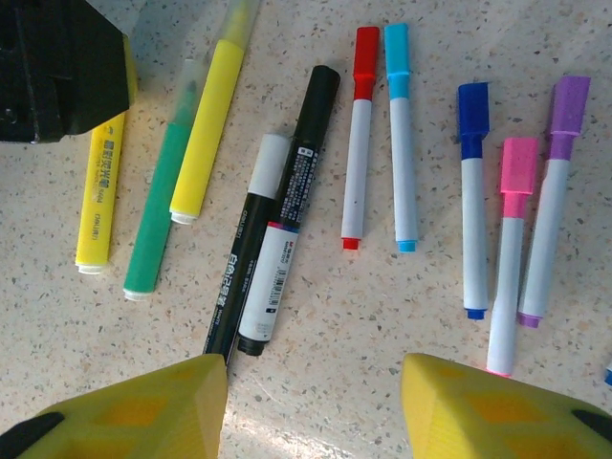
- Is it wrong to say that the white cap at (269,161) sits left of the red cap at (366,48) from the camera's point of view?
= no
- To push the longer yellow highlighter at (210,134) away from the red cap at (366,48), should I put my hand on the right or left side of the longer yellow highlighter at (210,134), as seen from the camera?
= right
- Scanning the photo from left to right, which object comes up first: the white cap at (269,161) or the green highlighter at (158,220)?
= the green highlighter
